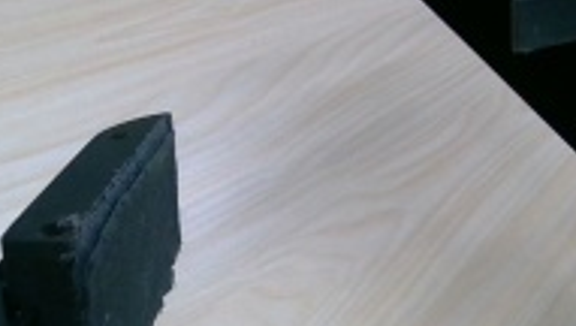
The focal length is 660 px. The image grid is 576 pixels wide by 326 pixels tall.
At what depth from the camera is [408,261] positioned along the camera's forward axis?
1.263ft

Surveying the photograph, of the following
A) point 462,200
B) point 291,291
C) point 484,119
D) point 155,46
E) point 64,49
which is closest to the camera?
point 291,291

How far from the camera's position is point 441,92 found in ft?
1.661

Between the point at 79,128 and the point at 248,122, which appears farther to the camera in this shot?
the point at 248,122

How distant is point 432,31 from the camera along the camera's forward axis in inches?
21.96

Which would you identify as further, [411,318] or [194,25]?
[194,25]

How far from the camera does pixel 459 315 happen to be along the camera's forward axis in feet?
1.236

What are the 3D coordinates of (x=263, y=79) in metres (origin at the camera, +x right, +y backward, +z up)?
(-0.015, -0.427, 0.055)

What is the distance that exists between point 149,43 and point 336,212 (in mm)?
153

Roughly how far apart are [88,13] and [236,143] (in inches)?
4.74

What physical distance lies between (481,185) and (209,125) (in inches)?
7.85

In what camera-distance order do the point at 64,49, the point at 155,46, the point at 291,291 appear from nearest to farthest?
the point at 291,291 < the point at 64,49 < the point at 155,46

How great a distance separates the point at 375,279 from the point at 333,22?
21.9 cm

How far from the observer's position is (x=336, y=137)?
424 millimetres

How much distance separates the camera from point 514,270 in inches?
16.46

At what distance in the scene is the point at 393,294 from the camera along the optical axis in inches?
14.43

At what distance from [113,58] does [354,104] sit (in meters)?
0.164

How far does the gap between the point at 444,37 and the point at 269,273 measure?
0.312 meters

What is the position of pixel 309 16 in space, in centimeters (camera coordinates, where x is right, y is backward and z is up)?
(1.7, -49.3, 11.2)

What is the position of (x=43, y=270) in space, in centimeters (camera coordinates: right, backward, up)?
(-2.3, -6.3, -1.0)

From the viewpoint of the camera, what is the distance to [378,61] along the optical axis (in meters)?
0.495

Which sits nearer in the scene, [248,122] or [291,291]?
[291,291]

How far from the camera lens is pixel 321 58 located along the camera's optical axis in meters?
0.466
